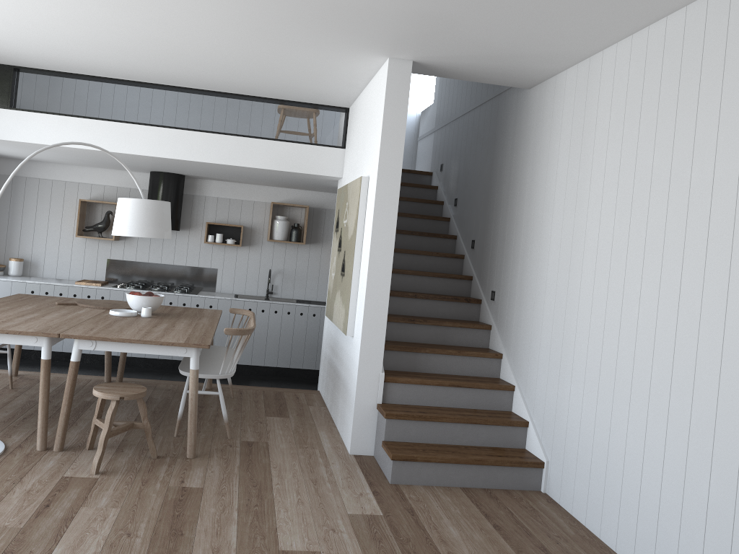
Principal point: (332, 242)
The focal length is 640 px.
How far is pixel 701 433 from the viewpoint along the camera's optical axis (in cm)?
283

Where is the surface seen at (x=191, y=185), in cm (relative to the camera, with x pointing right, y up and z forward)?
(-177, 72, 799)

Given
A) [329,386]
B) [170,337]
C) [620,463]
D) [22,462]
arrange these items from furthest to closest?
[329,386]
[170,337]
[22,462]
[620,463]

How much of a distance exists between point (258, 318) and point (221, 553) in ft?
15.2

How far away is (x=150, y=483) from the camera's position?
3672mm

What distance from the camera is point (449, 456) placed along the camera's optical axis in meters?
4.08

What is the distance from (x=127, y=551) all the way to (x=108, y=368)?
3277 millimetres

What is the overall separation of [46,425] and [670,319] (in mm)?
3673

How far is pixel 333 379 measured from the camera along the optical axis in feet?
18.5

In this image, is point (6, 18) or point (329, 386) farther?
point (329, 386)

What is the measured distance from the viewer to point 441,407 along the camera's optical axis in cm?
461

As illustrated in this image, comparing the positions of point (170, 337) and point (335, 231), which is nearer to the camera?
point (170, 337)

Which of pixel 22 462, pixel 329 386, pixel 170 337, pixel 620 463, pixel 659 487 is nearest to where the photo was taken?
pixel 659 487

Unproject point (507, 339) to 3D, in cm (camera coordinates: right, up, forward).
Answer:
(136, -75, 496)

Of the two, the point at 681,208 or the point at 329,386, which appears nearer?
the point at 681,208

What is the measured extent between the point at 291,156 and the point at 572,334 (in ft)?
10.7

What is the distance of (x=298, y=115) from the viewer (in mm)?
6318

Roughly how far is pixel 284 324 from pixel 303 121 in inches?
99.1

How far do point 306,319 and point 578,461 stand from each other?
4.22 metres

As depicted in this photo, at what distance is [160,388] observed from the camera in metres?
5.91

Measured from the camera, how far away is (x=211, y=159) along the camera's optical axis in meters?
6.13

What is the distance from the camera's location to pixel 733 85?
285 cm

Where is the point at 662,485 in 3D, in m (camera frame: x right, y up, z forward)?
(1.58, -1.16, 3.05)
